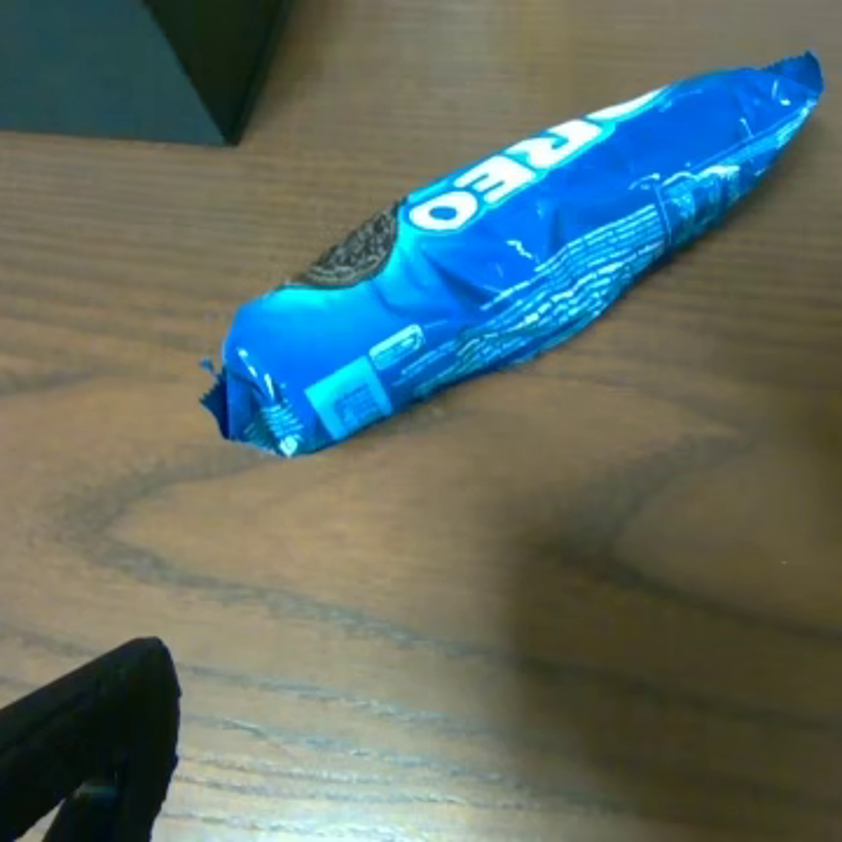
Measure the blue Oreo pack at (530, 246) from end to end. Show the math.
True size: about 17.4 cm
Opposite edges: (209, 407), (815, 104)
Size in pixels = sqrt((815 - 209)^2 + (407 - 104)^2) = 678 px
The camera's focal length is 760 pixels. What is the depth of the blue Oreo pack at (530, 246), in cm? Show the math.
Distance from the camera = focal length * true size / size in pixels = 760 * 17.4 / 678 = 19.5 cm
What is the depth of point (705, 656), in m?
0.187
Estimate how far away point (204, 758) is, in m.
0.184
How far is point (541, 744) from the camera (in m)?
0.181
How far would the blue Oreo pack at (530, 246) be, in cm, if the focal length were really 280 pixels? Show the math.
Distance from the camera = focal length * true size / size in pixels = 280 * 17.4 / 678 = 7.2 cm
